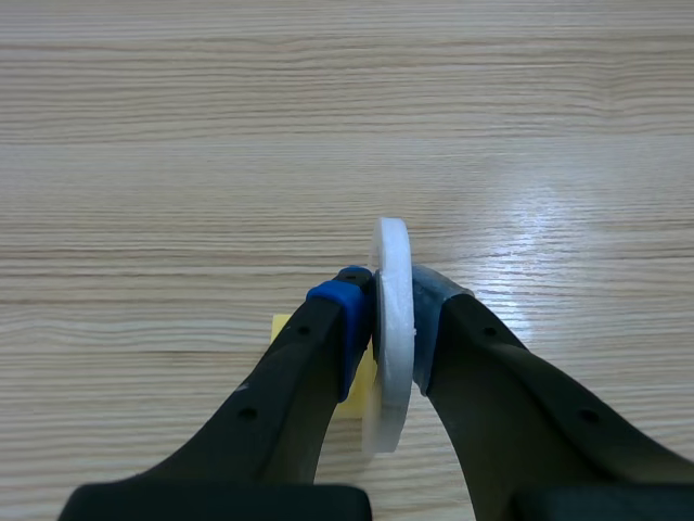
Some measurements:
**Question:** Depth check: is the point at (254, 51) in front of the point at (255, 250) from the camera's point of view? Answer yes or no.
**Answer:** No

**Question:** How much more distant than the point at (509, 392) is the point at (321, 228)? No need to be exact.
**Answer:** 5 inches

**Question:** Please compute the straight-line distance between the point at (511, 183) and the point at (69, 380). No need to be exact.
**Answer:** 8 inches

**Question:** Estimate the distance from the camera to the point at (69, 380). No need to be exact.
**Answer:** 7 inches

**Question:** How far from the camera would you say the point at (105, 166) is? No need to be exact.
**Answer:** 8 inches

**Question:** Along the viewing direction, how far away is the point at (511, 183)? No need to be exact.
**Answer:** 8 inches

